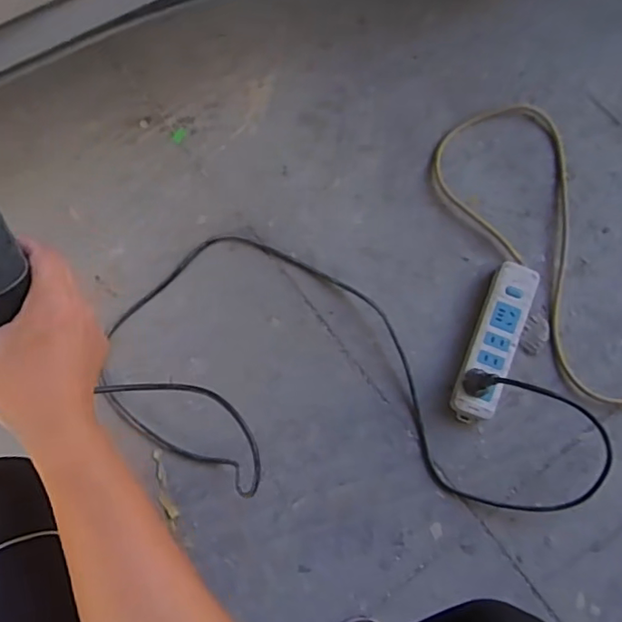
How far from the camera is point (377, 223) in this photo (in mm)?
764

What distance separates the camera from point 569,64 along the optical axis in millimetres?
824

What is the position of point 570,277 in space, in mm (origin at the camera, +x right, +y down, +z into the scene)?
(350, -44, 758)

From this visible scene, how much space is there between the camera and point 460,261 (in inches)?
29.69

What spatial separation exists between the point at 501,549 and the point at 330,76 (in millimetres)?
659

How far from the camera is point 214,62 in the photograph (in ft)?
2.573

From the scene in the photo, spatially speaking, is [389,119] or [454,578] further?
[389,119]

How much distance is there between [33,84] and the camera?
742mm

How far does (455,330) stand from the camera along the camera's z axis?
2.378 feet

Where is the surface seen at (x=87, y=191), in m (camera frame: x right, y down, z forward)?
(-0.280, -0.148, 0.743)

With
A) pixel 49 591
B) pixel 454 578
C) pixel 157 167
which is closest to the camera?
pixel 49 591

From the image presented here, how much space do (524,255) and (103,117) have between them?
0.580 m

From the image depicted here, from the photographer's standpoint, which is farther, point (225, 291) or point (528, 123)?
point (528, 123)

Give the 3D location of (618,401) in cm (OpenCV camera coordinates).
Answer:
(40.4, 11.8, 72.4)

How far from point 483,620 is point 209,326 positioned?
0.488 meters

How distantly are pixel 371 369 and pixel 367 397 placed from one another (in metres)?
0.036

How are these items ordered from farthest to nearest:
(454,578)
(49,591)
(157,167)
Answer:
(157,167) → (454,578) → (49,591)

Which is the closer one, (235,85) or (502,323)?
(502,323)

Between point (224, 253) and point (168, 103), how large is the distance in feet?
0.698

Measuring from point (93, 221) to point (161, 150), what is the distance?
0.127 meters

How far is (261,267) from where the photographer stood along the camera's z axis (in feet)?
2.424

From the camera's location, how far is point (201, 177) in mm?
760

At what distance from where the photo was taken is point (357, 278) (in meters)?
0.742
